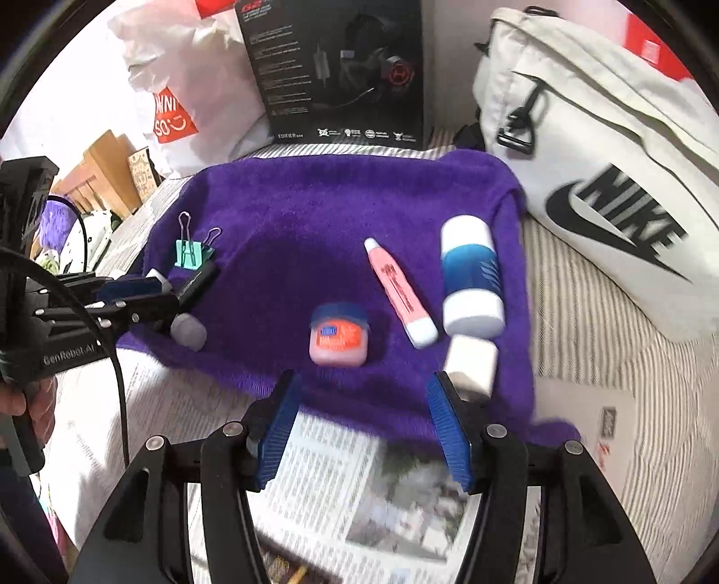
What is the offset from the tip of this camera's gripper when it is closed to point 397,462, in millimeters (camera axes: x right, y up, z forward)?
(17, -52, 8)

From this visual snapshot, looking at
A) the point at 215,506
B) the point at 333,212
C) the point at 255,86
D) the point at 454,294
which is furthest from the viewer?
the point at 255,86

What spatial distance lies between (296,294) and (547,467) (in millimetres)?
180

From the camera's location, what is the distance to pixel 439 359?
6.23 inches

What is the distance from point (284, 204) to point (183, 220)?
0.119 meters

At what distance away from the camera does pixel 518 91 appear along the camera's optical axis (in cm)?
14.1

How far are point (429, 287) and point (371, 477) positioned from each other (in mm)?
127

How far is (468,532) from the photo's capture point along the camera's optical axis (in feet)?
0.355

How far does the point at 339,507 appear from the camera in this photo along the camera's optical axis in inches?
4.96

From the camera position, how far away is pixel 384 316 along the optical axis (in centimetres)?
17.9

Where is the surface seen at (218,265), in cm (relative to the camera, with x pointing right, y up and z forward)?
(-12.9, 3.5, 21.8)

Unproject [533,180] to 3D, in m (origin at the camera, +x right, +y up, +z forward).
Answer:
(0.136, 0.102, 0.177)

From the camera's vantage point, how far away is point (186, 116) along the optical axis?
223 mm

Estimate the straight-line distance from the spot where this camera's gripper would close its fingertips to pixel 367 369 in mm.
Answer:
32

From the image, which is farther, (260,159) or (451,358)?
(260,159)

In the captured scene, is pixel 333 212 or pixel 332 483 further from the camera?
pixel 333 212

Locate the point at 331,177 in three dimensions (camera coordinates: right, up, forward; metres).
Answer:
(-0.032, 0.122, 0.240)

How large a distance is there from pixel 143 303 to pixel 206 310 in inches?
2.43

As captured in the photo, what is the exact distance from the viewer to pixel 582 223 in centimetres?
16.2

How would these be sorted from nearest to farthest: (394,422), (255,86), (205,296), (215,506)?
(215,506) → (394,422) → (205,296) → (255,86)

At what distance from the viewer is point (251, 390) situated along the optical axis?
13.1 centimetres

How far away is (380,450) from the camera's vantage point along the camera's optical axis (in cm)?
14.2

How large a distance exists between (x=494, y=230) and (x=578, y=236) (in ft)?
0.263

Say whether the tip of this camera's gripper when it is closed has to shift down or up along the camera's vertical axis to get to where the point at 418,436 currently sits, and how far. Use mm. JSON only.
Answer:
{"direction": "down", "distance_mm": 22}

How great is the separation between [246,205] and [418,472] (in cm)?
28.2

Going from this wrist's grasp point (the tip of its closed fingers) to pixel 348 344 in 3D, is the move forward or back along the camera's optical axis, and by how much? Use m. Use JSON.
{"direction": "forward", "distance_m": 0.023}

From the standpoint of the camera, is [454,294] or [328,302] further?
[328,302]
